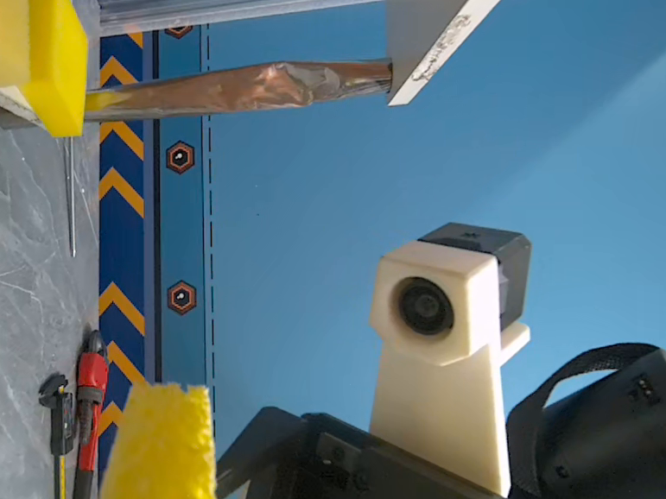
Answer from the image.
Query: Tell me which of the spot at (409, 368) and the spot at (570, 66) is more distant from the lens.
Result: The spot at (570, 66)
Query: What's the depth of the spot at (132, 318) in this frame? Report lengths in metres.
Result: 0.808 m
Query: How far does the camera sit from the spot at (604, 322)? Report lengths in metres.
Result: 0.867 m
Query: For the spot at (106, 18) and the spot at (77, 78), which is farther from the camera?
Result: The spot at (106, 18)
